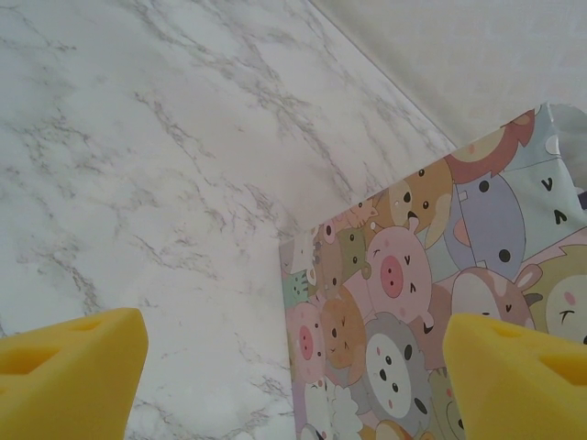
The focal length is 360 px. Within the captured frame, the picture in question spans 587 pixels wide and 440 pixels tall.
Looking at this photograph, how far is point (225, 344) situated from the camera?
319mm

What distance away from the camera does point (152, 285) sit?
0.304 m

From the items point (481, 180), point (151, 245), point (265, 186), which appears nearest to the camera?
point (481, 180)

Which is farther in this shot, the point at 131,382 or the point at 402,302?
the point at 402,302

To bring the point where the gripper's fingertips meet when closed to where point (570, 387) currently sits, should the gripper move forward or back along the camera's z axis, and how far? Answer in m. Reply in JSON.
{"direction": "back", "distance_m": 0.036}

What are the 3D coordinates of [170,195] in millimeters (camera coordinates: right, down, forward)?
(-115, -22, 336)

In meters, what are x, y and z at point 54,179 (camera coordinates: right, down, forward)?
(-0.195, -0.033, 0.291)

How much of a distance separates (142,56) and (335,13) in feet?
1.082

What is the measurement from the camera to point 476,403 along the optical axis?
79 millimetres

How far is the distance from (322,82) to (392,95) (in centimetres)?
14.0

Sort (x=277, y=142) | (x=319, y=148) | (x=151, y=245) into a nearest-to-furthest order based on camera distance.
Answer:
(x=151, y=245), (x=277, y=142), (x=319, y=148)

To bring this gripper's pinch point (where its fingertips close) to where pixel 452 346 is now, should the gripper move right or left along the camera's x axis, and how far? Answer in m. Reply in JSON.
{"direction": "right", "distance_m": 0.040}

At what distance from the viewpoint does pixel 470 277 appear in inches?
7.47

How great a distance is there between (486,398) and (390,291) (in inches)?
6.56

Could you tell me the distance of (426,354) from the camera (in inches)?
8.33

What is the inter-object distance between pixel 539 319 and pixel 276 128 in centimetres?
33.5

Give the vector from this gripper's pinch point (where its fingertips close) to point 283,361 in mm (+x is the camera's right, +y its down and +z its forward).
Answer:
(-9, 107, 247)

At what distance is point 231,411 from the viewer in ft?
0.999

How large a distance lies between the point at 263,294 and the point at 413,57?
1.481 ft

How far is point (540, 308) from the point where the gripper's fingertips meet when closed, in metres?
0.129

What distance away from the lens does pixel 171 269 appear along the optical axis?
0.316m

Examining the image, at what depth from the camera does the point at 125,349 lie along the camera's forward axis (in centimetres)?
8.4

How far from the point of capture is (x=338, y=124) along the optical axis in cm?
48.6

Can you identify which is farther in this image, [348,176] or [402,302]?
[348,176]

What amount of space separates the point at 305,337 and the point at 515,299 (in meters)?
0.194

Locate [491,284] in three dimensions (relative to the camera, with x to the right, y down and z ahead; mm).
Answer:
(101, 33, 180)

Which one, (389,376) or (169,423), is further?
(169,423)
